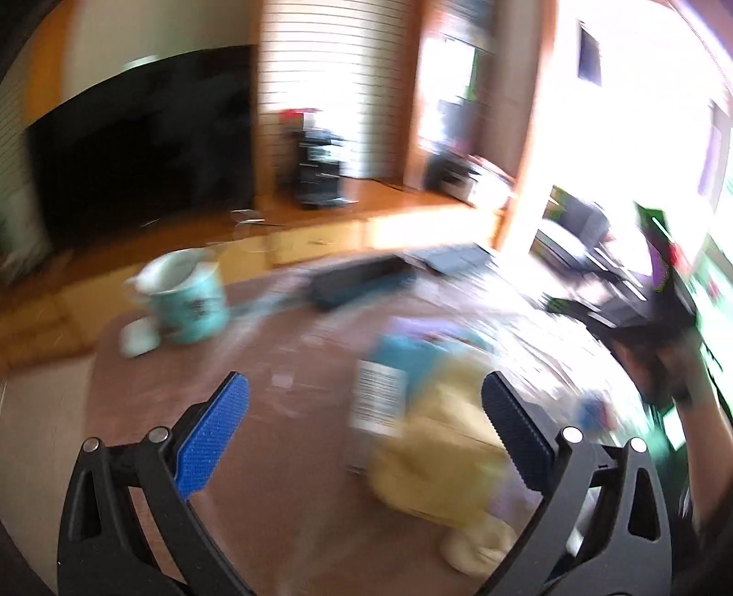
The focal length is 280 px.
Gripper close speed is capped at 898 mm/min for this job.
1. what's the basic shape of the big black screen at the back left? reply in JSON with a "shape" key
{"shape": "rectangle"}
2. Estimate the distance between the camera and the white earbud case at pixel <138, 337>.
approximately 10.1 in
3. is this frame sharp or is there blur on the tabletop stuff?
The items on the table are clearly blurred, while the gripper fingers up close look sharp.
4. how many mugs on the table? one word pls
One
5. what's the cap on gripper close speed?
Gripper close speed is capped at 898 mm/min.
